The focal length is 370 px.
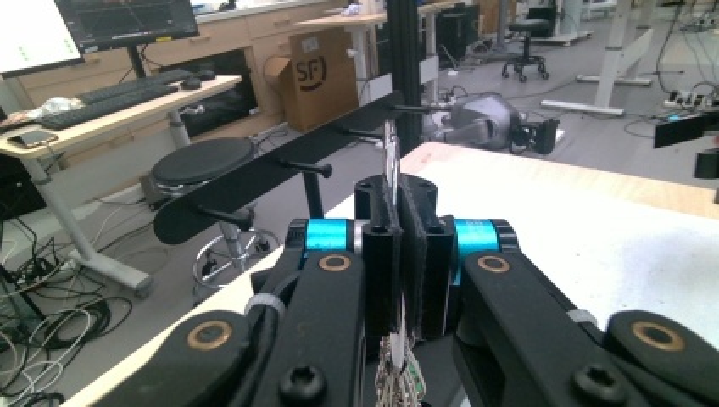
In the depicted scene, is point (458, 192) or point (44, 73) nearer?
point (458, 192)

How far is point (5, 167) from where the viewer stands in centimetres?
194.3

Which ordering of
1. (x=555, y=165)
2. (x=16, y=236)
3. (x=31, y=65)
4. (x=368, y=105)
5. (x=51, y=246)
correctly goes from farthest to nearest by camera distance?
1. (x=16, y=236)
2. (x=51, y=246)
3. (x=31, y=65)
4. (x=555, y=165)
5. (x=368, y=105)

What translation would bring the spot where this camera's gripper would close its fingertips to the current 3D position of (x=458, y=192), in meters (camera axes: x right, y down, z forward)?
(0.136, -0.024, 0.429)

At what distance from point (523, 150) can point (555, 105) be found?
2.829ft

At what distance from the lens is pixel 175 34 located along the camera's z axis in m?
1.543

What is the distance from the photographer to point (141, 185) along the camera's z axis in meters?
2.204

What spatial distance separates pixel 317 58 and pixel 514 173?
86.03 inches

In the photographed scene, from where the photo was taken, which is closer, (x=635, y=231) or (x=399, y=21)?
(x=635, y=231)

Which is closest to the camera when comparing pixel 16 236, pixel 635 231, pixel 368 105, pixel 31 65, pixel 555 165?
pixel 368 105

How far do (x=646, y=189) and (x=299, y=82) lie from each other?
2.267 metres

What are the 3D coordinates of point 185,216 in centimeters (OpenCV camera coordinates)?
(-9.4, 0.7, 19.9)

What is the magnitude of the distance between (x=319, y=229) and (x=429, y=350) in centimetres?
27.1

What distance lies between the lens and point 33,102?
69.08 inches

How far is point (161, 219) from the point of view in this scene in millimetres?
190

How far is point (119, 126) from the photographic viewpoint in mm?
1159

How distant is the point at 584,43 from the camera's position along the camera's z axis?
13.452 feet

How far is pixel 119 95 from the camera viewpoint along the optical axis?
139.9 cm

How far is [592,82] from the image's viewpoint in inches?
113.72

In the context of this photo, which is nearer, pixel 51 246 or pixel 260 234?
pixel 260 234

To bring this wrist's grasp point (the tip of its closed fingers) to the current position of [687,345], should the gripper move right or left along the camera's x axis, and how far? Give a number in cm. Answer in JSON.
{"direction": "right", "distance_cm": 3.9}

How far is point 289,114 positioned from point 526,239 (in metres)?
2.541

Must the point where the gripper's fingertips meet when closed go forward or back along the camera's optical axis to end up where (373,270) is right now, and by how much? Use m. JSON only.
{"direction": "back", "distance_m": 0.030}

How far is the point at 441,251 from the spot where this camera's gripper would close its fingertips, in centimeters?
3.5

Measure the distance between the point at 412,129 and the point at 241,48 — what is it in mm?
1683

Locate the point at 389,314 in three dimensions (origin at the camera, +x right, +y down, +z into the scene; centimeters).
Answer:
(0.7, 2.6, 8.6)

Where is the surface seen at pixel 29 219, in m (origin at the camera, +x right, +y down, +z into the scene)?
(-1.817, 0.089, 2.010)
